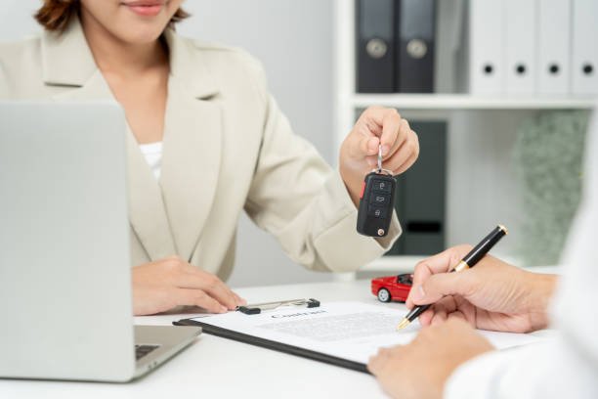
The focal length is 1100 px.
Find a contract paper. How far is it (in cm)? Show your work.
Position in the image: (338, 328)
Endpoints: (192, 319), (537, 339)
Span in the image = √((537 - 192)² + (339 - 319)²) = 346 px
True span ≈ 31.9 cm
Distance from the camera = focal length · true span / span in the image = 1100 · 31.9 / 346 = 101.4 cm
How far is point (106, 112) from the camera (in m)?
0.82
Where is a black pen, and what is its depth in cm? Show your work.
Position in the image: (462, 266)
Endpoints: (397, 329), (505, 227)
Span in the image = √((505 - 397)² + (329 - 227)²) = 149 px
True span ≈ 14.3 cm
Distance from the camera = focal length · true span / span in the image = 1100 · 14.3 / 149 = 105.6 cm
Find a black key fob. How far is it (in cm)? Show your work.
Position in the image: (376, 204)
Endpoints: (370, 236), (382, 171)
Span in the image = √((382 - 370)² + (236 - 171)²) = 66 px
True span ≈ 6.9 cm
Distance from the camera = focal length · true span / span in the image = 1100 · 6.9 / 66 = 115.0 cm
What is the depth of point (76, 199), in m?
0.83
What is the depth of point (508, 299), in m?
1.02
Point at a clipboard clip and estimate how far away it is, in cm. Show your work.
Position in the image: (277, 305)
Endpoints: (236, 309), (319, 301)
Span in the image = √((319 - 236)² + (309 - 301)²) = 83 px
True span ≈ 8.2 cm
Distance from the camera = focal length · true span / span in the image = 1100 · 8.2 / 83 = 108.7 cm
